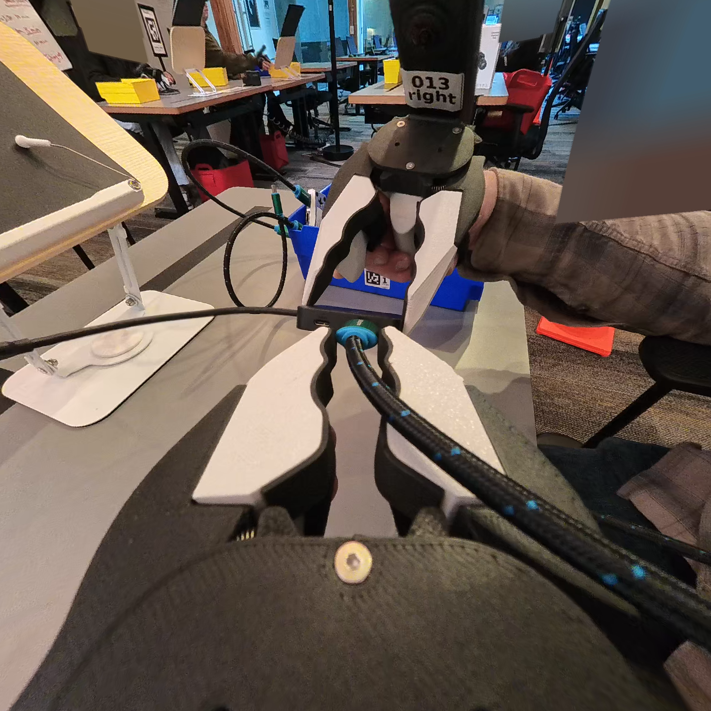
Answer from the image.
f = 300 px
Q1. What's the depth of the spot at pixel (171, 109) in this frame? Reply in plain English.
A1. The spot at pixel (171, 109) sits 70.2 in from the camera.

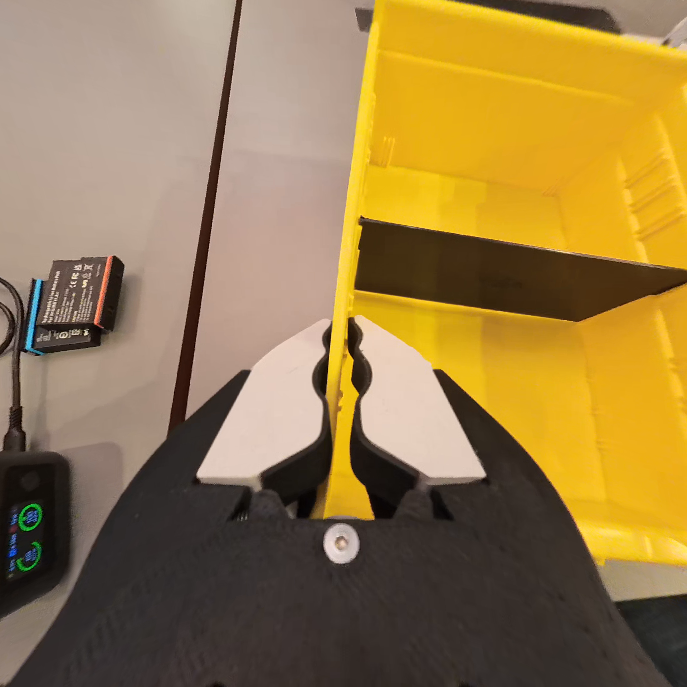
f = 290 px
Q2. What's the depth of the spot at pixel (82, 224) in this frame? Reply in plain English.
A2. The spot at pixel (82, 224) sits 9.4 in from the camera.

